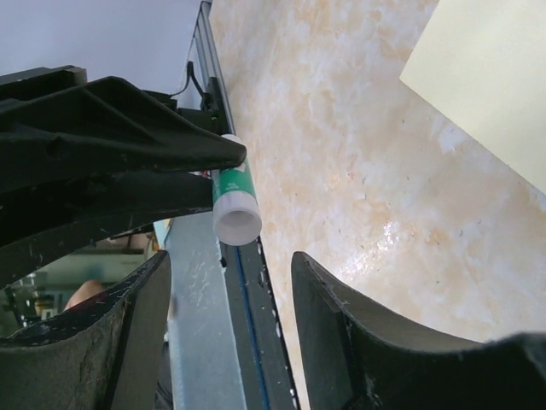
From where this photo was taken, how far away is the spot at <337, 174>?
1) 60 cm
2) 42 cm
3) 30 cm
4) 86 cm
3

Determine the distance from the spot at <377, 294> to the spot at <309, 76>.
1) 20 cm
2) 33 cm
1

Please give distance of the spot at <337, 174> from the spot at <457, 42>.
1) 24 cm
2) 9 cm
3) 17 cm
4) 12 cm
4

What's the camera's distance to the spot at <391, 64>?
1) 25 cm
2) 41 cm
1

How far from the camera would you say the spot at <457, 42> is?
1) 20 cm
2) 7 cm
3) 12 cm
1

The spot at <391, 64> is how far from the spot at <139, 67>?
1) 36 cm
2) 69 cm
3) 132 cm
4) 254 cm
2

